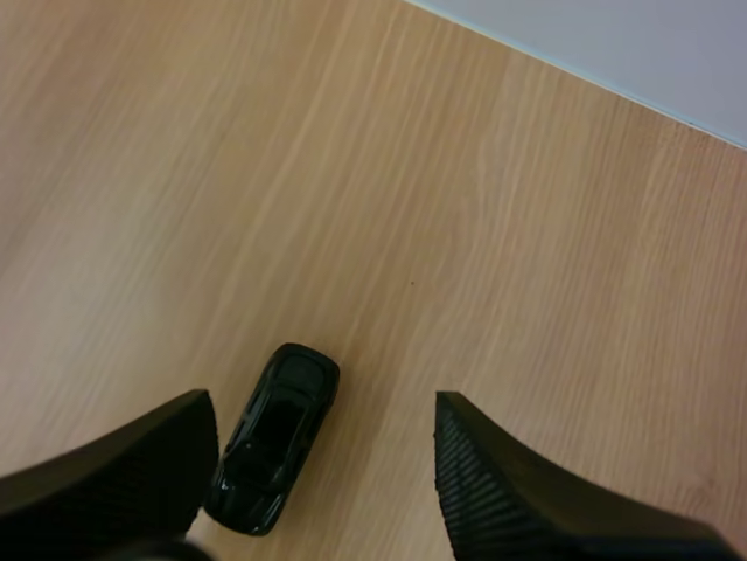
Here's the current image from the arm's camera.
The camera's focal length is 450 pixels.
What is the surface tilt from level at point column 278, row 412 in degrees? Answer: 1
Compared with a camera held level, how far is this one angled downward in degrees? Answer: 78
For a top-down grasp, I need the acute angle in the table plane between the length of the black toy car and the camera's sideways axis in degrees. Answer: 64
